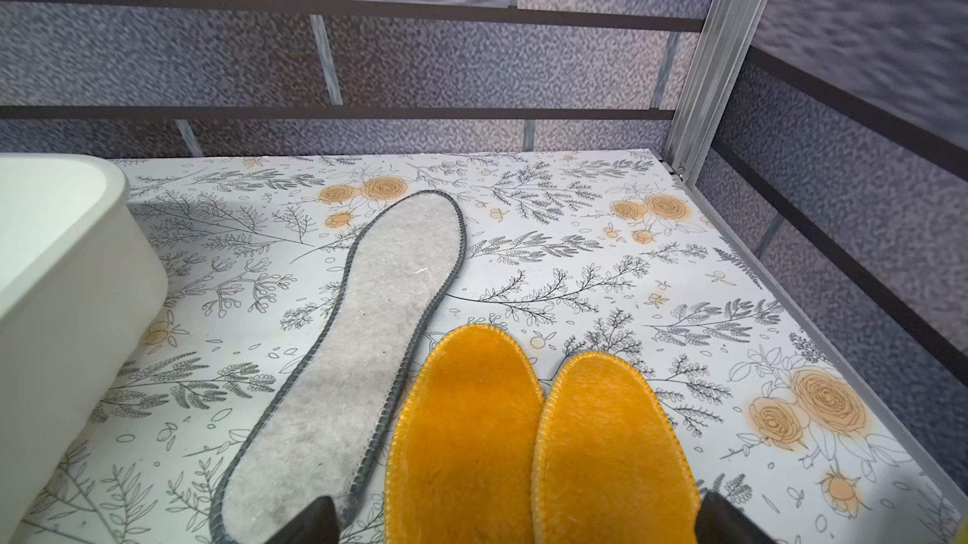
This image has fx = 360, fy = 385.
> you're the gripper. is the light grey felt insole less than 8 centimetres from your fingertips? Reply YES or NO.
NO
